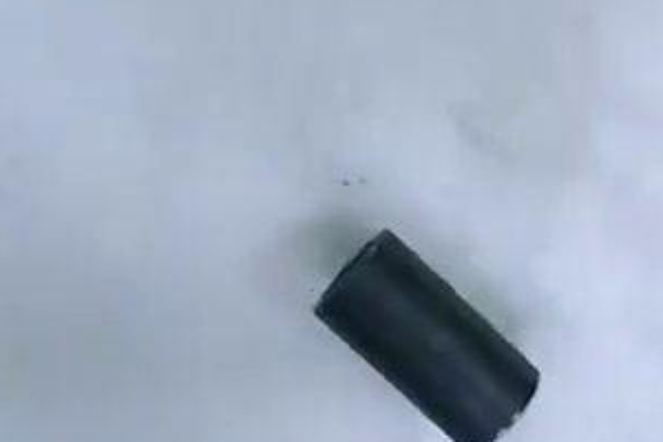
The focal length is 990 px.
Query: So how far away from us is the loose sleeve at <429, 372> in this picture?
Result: 15.9 cm or so.
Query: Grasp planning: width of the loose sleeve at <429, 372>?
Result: Around 1.8 cm, I'd say.
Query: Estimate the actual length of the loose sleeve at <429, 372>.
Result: Approximately 3.7 cm.
